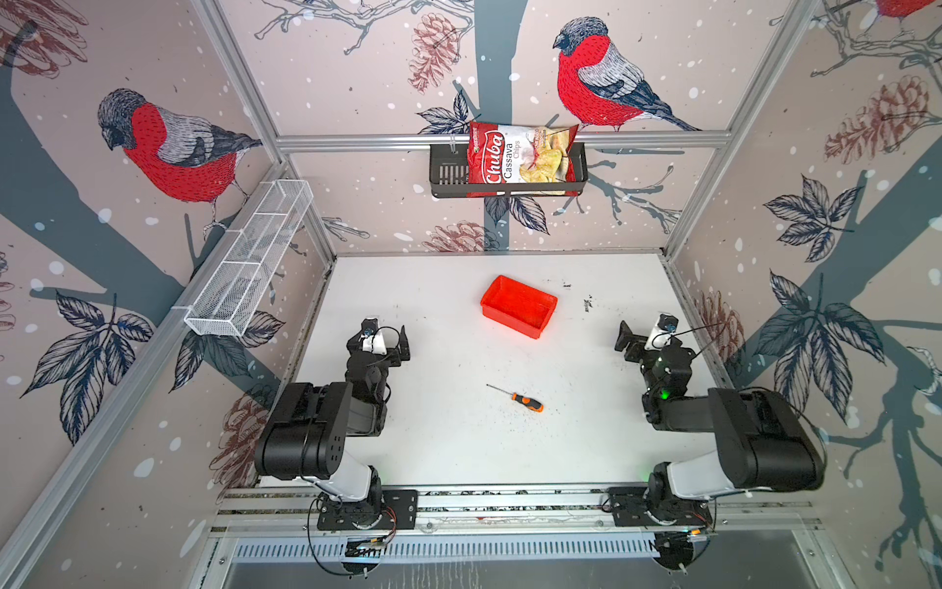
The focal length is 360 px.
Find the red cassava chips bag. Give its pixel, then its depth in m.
(499, 152), 0.890 m
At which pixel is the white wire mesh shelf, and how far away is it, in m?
(260, 243), 0.827 m
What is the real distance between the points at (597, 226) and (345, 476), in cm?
101.5
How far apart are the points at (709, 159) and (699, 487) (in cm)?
85.3
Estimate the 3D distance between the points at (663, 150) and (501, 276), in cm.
57.9
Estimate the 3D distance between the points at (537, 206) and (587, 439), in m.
0.692
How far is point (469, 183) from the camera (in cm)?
93.4
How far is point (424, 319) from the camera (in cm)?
106.9
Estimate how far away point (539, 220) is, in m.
1.193
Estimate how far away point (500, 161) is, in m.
0.893
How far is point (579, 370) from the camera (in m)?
0.957
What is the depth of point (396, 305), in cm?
109.8
